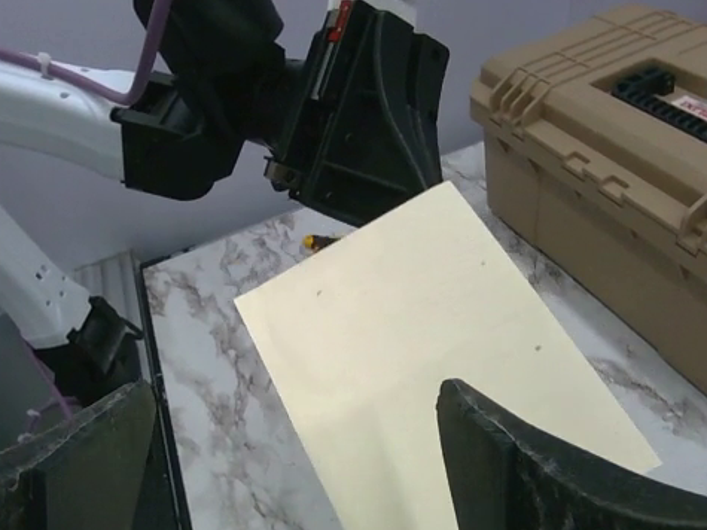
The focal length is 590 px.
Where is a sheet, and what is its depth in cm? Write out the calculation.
Location: (416, 304)
Edges: (311, 458), (555, 320)
Size in the image = √((555 - 311)² + (458 - 320)²) = 280 px
Physical size ≈ 10.7 cm
Distance from the camera = focal length × physical size / size in the image = 590 × 10.7 / 280 = 22.5 cm
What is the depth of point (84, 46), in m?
0.700
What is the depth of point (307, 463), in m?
0.596
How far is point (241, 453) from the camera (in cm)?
62.1
